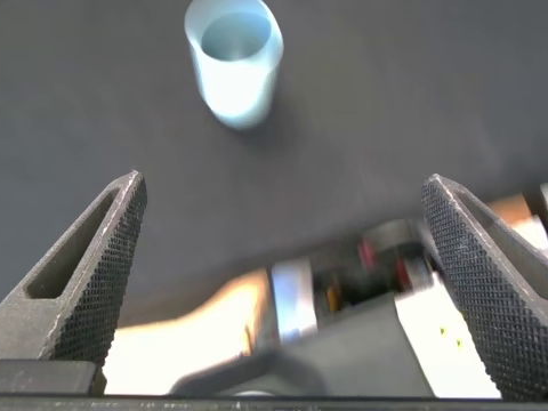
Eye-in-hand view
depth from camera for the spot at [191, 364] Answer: 31.5 centimetres.
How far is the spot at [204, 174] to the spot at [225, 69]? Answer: 11.4 centimetres.
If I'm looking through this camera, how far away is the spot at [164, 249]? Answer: 34.2 centimetres.
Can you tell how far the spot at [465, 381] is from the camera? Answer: 31.4 centimetres.
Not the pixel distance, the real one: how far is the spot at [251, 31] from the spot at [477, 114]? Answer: 25.9 centimetres.
